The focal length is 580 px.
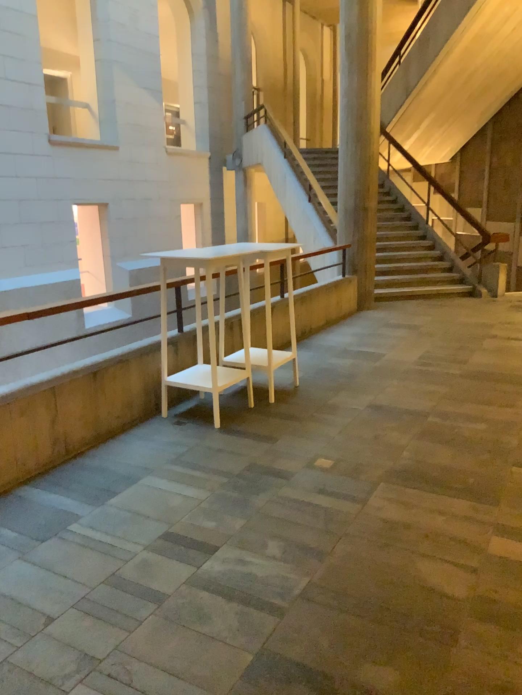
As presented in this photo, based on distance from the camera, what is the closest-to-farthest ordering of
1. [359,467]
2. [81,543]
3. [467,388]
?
1. [81,543]
2. [359,467]
3. [467,388]

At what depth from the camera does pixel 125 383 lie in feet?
13.3

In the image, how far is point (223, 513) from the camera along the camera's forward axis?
2.91 meters

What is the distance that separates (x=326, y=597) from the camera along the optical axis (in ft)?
7.42

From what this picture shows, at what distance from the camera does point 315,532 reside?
272cm

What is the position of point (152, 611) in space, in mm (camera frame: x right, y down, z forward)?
(-409, 1030, 2209)

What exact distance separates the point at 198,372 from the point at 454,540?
86.7 inches

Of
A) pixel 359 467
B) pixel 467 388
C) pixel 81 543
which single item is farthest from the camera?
pixel 467 388

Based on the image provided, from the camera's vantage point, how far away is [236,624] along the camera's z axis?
2127 millimetres

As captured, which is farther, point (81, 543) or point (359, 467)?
point (359, 467)

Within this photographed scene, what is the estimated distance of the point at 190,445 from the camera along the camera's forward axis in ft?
12.1

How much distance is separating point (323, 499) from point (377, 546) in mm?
474

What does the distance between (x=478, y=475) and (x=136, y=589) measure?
6.34ft

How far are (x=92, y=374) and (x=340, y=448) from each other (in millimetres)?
1642

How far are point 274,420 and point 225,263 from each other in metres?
1.15

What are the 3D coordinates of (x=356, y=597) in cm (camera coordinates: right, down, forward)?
(37, 100, 226)

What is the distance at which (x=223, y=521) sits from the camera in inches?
112

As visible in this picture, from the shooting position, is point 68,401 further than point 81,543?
Yes

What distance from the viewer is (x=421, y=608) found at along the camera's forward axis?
2191mm

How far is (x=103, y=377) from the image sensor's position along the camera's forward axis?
12.6ft

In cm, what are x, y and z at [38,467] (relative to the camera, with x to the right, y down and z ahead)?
(-128, 74, 336)

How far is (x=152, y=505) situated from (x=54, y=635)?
935mm
